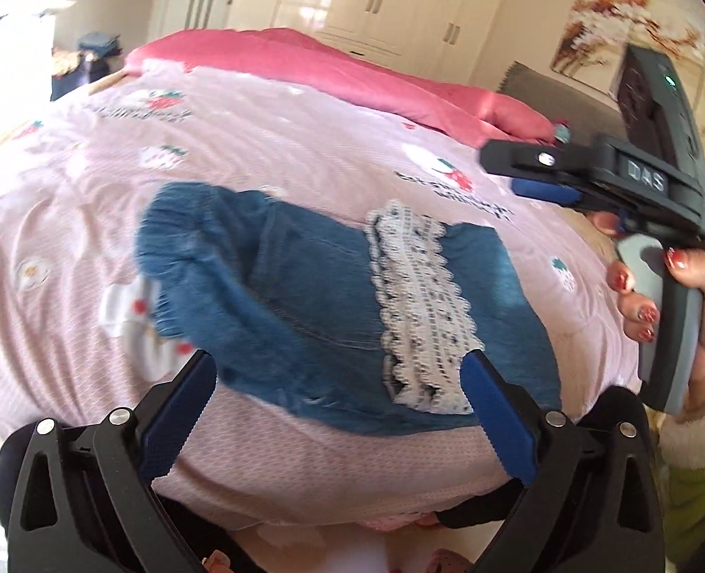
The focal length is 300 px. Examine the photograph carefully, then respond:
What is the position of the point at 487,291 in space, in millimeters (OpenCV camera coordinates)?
(135, 6, 283)

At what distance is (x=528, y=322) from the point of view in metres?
0.258

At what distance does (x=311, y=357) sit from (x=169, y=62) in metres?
0.861

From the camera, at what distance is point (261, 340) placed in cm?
15.0

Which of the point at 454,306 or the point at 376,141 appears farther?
the point at 376,141

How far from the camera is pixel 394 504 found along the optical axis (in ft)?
0.617

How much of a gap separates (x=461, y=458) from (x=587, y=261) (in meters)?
0.550

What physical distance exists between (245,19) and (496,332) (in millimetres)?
2849

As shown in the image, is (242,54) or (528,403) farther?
(242,54)

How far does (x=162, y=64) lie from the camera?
0.524m

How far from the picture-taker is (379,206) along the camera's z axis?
0.365 metres

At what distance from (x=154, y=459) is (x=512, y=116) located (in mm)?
1378

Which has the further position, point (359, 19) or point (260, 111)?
point (359, 19)

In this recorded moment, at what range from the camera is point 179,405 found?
7.6 centimetres

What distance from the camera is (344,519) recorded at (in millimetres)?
176

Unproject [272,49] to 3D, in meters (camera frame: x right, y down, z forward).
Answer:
(-0.216, -0.658, 0.631)

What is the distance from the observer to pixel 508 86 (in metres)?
1.680

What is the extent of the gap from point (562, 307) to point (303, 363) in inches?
14.11

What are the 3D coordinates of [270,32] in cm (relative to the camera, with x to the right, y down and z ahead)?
(-37.6, -120.6, 102.4)

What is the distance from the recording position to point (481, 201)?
512 mm

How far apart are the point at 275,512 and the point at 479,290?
10.05 inches

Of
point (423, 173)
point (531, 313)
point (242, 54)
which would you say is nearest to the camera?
point (531, 313)

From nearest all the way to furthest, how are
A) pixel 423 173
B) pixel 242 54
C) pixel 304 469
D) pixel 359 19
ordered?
pixel 304 469 → pixel 423 173 → pixel 242 54 → pixel 359 19
